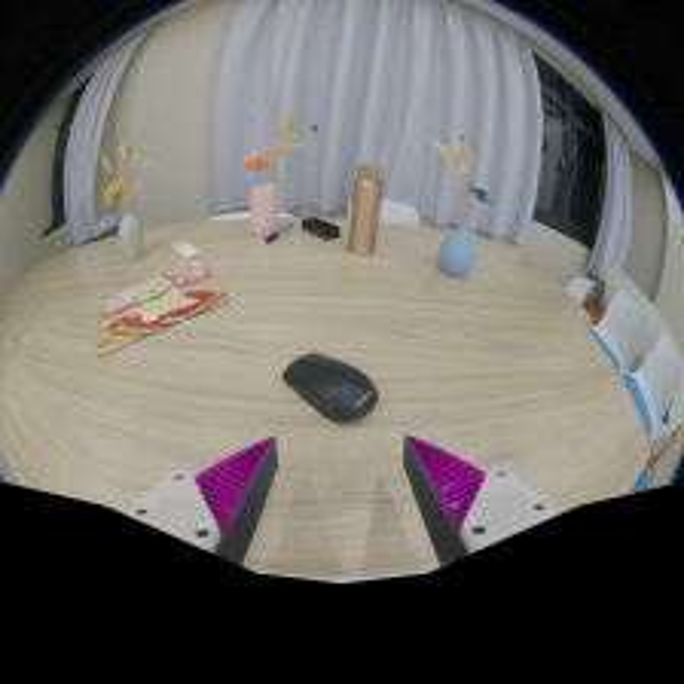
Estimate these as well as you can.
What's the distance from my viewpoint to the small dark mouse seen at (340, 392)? 26.3 centimeters
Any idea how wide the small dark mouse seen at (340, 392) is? 5.1 centimeters
